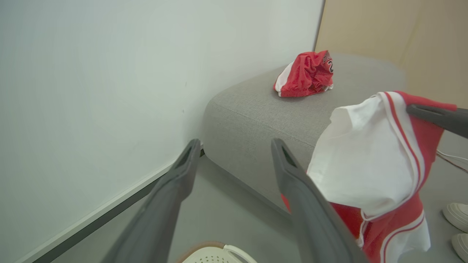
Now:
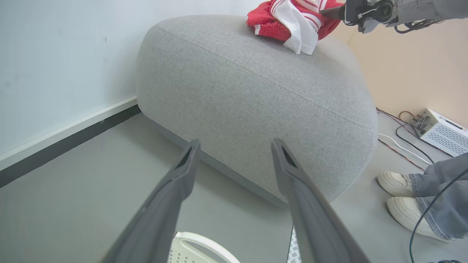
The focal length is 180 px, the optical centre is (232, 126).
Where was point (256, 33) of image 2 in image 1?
[279, 95]
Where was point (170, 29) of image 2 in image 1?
[220, 103]
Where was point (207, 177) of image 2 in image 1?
[254, 206]
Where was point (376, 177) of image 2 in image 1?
[441, 211]
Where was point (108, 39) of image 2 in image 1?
[184, 111]
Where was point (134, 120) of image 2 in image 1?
[202, 159]
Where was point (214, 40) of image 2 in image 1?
[248, 107]
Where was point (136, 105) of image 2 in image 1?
[203, 148]
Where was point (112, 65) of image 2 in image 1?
[187, 126]
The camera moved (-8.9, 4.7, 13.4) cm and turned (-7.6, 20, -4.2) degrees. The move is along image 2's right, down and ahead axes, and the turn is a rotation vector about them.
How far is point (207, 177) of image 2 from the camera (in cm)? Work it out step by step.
In image 1: (254, 206)
Lens distortion: small
Without the rotation = (254, 206) rotated by (7.6, -20, 4.2) degrees = (186, 179)
Shift in x = 186 − 207 = -21 px
Pixels from centre = 186 − 232 = -46 px
Depth = (focal length × move right − pixels from centre × move ahead) / shift = (180 × (-8.9) − (-46) × 13.4) / (-21) = (-1602 − (-616.4)) / (-21) = -985.6 / (-21) = 46.9 cm
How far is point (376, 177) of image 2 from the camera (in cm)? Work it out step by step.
In image 1: (441, 211)
Lens distortion: too large to triangulate
Estimated depth ≈ 66.8 cm
